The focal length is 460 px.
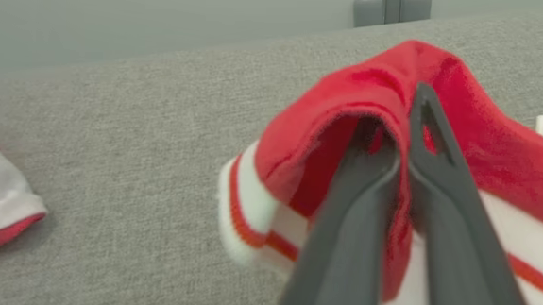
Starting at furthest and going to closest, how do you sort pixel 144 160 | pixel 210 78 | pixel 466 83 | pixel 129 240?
1. pixel 210 78
2. pixel 144 160
3. pixel 129 240
4. pixel 466 83

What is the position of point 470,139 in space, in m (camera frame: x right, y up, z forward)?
(0.050, 0.003, 0.111)

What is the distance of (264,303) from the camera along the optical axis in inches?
6.61

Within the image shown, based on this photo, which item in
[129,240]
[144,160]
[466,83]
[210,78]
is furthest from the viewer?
[210,78]

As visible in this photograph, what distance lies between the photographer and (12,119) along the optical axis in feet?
0.855

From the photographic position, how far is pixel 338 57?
269 millimetres

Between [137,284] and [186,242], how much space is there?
0.067 ft

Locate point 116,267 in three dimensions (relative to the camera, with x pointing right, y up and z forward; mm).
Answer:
(-52, -39, 187)

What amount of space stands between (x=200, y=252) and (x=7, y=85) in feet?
0.569

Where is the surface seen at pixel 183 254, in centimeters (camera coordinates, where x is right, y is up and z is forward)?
(-3.0, -3.6, 18.7)

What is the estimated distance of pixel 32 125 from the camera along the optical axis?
0.254m

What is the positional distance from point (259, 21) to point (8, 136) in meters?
0.386

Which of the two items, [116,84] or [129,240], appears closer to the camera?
[129,240]

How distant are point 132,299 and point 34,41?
0.508 m

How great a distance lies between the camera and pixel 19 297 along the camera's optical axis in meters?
0.186

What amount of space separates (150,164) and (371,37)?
0.154 meters

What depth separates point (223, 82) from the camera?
26.2 cm

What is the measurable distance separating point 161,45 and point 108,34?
59 millimetres

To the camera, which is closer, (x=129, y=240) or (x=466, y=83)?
(x=466, y=83)

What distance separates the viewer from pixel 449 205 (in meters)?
0.069

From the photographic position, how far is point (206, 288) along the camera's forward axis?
0.176 m

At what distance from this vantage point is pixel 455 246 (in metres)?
0.065
